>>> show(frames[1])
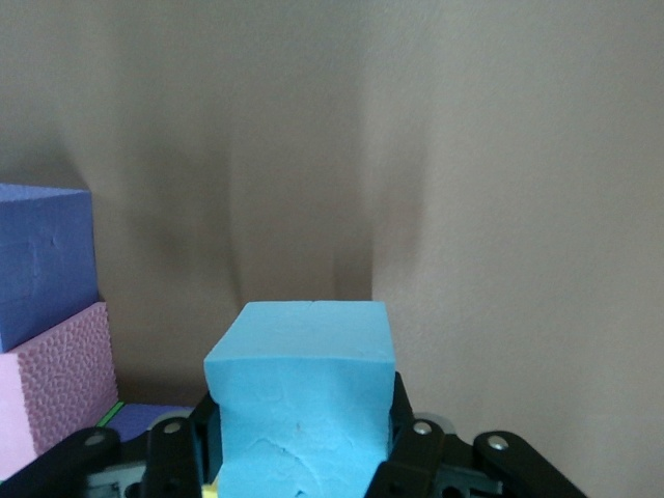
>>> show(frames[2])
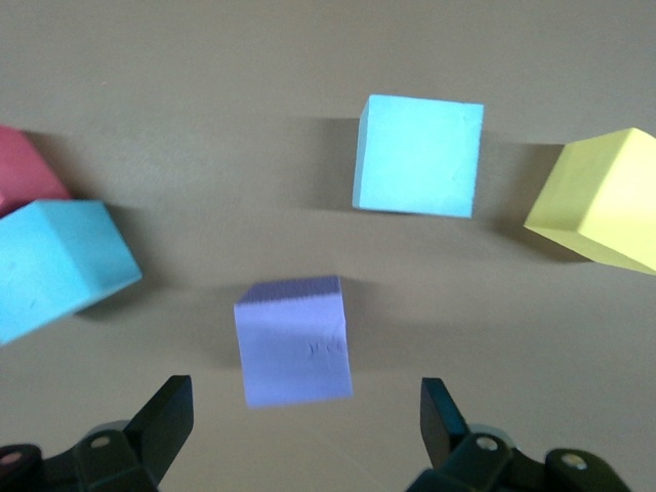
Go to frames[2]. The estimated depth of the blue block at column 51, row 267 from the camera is 21.4 cm.
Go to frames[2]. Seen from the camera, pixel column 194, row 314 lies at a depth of 27.8 cm.
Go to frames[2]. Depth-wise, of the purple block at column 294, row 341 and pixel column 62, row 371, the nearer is the purple block at column 294, row 341.
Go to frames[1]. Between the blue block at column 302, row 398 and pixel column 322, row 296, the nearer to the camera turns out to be the blue block at column 302, row 398.
